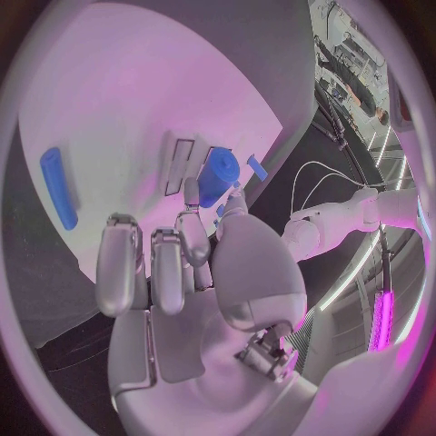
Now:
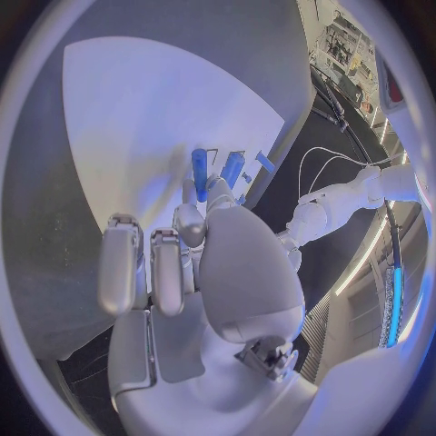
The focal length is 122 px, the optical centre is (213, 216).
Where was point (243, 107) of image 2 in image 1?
[233, 96]
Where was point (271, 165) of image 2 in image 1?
[264, 173]
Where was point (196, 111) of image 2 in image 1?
[165, 88]
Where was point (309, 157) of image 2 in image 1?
[305, 171]
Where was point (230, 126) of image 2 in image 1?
[214, 116]
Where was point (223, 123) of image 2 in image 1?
[205, 110]
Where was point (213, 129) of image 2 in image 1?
[190, 116]
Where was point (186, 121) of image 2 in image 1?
[150, 99]
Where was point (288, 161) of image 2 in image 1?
[283, 172]
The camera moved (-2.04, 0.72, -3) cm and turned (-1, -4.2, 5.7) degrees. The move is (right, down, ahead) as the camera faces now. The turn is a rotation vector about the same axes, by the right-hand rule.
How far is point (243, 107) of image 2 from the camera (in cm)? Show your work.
Same point in image 1: (233, 96)
Lens distortion: too large to triangulate
Estimated depth ≈ 13.0 cm
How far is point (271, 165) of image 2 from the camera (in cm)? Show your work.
Same point in image 1: (264, 173)
Lens distortion: too large to triangulate
Estimated depth ≈ 22.6 cm
